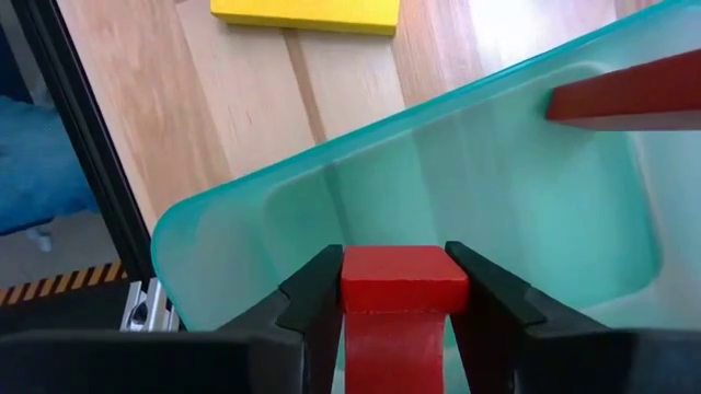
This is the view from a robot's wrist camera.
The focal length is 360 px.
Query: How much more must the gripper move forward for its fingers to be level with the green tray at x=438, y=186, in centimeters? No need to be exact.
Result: 6 centimeters
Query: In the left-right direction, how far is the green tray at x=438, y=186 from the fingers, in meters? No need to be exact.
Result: 0.03 meters to the right
